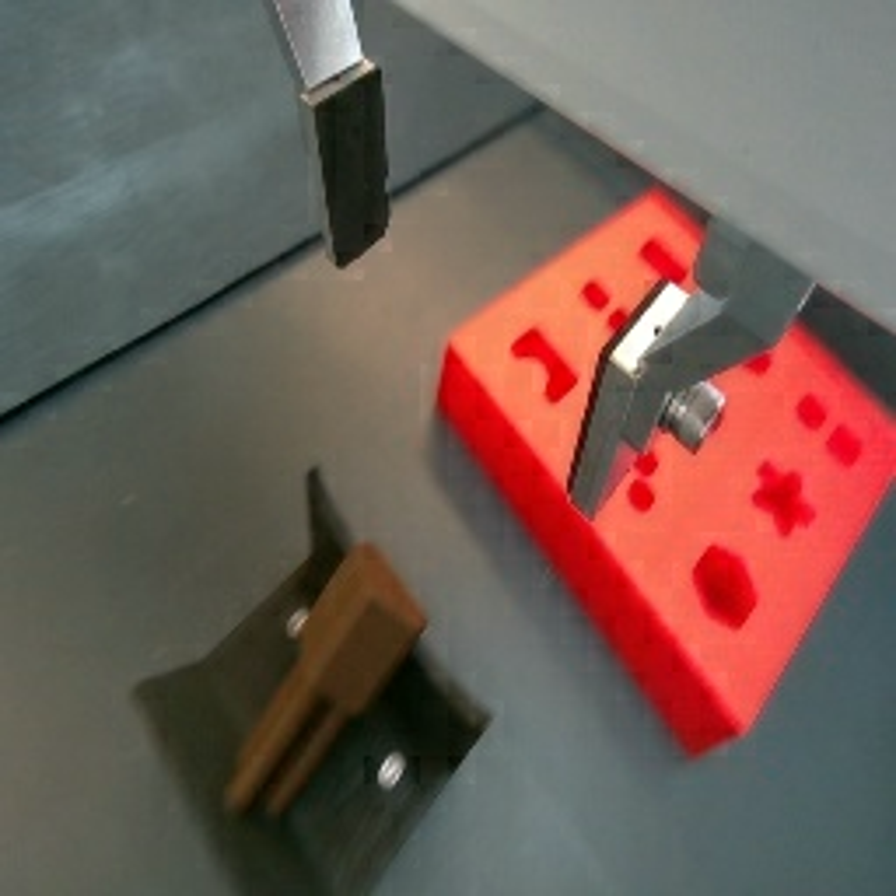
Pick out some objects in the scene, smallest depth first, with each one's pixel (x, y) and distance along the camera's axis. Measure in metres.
brown plug: [362, 628], 0.222 m
black plastic holder: [393, 761], 0.271 m
red block with holes: [708, 572], 0.322 m

